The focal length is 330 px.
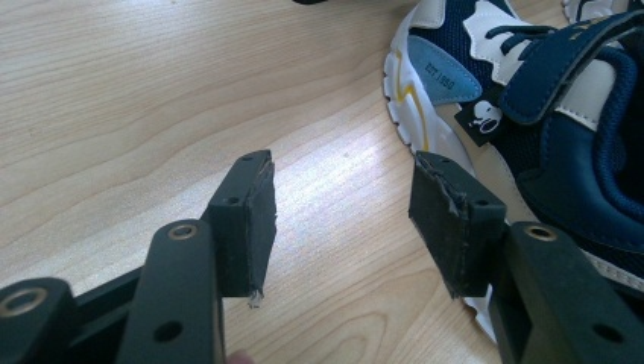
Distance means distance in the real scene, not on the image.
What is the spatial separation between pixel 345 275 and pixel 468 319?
0.064m

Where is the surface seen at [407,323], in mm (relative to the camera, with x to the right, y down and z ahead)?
(39, 64, 149)

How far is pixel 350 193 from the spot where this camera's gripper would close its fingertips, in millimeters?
58

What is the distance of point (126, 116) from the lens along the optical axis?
0.515ft

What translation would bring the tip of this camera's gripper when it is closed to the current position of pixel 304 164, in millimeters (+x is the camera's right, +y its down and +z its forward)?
(-19, -11, 59)

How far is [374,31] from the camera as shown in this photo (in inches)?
8.96

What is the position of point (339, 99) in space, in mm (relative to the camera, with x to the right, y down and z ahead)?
(10, -49, 194)

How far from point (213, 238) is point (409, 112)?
5.55 inches

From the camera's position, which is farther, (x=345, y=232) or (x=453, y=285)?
(x=345, y=232)

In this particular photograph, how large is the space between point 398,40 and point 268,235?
162 mm

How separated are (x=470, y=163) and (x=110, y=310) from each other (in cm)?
14.7

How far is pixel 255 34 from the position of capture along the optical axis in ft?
0.653

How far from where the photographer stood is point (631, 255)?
103 millimetres

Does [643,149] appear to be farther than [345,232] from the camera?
No

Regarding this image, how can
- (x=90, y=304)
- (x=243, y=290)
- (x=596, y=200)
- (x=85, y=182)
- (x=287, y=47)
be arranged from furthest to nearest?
(x=287, y=47) > (x=85, y=182) > (x=596, y=200) > (x=243, y=290) > (x=90, y=304)

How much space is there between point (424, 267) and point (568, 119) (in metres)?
0.088

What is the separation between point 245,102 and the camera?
0.177 meters

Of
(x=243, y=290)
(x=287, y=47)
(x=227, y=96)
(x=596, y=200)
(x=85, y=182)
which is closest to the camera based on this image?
(x=243, y=290)

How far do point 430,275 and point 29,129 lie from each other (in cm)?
19.5

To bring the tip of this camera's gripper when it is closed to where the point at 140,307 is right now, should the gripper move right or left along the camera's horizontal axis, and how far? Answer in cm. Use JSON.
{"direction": "left", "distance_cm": 4.0}

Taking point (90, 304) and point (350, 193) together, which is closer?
point (90, 304)

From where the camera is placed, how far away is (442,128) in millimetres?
166

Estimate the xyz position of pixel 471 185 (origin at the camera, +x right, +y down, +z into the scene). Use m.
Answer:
(0.038, 0.001, 0.084)

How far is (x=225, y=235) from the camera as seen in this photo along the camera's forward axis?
0.259 ft

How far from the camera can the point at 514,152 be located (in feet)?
0.427

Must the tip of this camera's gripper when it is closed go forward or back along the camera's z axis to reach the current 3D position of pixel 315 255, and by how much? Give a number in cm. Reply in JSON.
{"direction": "forward", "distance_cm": 4.0}

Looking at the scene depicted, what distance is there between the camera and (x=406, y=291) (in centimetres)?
15.5
